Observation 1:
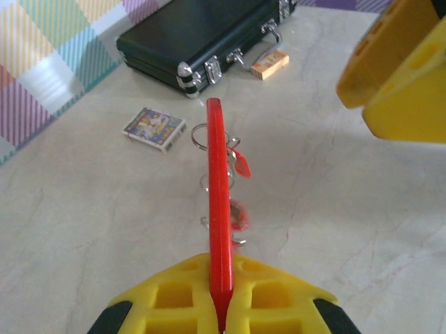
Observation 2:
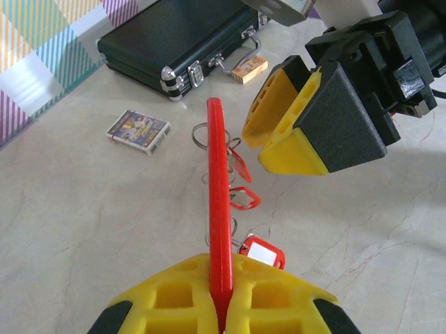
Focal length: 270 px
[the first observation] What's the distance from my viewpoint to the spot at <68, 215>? Roughly 14.8 inches.
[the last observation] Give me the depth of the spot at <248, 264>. Roughly 3.2 inches.
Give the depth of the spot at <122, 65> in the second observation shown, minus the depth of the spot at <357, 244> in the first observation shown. 8.5 inches.
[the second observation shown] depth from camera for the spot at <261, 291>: Roughly 2.8 inches.
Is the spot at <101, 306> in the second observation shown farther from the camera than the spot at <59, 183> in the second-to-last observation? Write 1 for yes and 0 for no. 0
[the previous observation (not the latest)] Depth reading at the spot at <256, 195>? Roughly 13.0 inches.
